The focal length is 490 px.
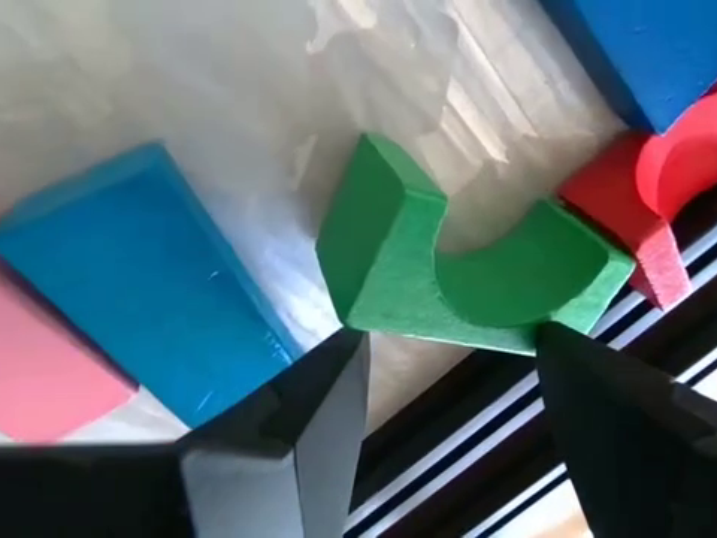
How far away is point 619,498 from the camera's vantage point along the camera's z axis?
0.227 feet

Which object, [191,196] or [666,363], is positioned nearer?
[191,196]

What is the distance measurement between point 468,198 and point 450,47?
0.111 ft

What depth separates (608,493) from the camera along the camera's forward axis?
0.072 m

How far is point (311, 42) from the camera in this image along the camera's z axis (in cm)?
8.8

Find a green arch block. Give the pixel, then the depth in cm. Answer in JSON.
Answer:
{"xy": [469, 262], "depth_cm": 11.7}

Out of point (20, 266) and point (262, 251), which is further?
point (262, 251)

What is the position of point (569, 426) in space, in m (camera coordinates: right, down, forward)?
(0.039, 0.029, 0.085)

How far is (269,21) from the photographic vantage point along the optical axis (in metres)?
0.085

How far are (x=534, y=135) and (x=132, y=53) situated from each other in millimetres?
81

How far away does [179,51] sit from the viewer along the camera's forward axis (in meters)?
0.085

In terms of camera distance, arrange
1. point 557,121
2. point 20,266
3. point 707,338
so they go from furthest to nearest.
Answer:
point 707,338 > point 557,121 > point 20,266

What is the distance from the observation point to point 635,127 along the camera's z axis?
10.7 cm

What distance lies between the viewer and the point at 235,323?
0.100 meters

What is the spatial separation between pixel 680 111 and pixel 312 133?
0.257 ft

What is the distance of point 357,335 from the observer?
3.79 inches

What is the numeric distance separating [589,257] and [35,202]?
0.349 feet

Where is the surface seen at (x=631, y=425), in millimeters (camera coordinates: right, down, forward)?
(38, 22, 65)
